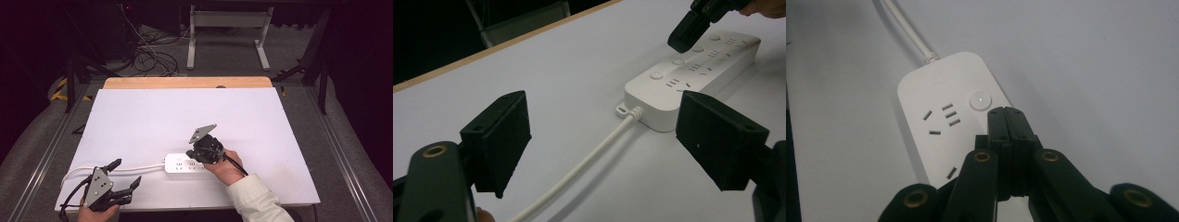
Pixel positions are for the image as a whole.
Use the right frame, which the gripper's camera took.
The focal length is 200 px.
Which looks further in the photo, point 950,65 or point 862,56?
point 862,56

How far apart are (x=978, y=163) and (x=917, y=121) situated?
8.2 centimetres

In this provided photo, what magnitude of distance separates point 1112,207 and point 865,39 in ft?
0.780

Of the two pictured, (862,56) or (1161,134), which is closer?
(1161,134)

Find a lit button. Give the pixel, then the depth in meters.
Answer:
[979,100], 0.137 meters

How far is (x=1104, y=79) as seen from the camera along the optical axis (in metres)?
0.179

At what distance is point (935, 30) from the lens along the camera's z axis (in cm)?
20.7

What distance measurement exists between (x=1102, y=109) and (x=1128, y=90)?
3.2 cm

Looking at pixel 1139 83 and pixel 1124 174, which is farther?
pixel 1139 83

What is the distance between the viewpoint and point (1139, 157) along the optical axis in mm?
152

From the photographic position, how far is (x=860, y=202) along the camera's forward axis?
14.4 cm

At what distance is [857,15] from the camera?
218 millimetres

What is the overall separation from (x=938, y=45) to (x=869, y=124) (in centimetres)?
9.6

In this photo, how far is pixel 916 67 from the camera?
0.623 ft

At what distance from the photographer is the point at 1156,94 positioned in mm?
172

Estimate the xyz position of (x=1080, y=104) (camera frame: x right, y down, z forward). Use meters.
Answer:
(0.083, -0.006, 0.170)

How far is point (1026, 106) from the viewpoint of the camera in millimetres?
171

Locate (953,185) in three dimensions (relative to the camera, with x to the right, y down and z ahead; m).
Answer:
(-0.009, 0.024, 0.064)

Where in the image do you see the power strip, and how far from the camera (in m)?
[944, 121], 0.134 m
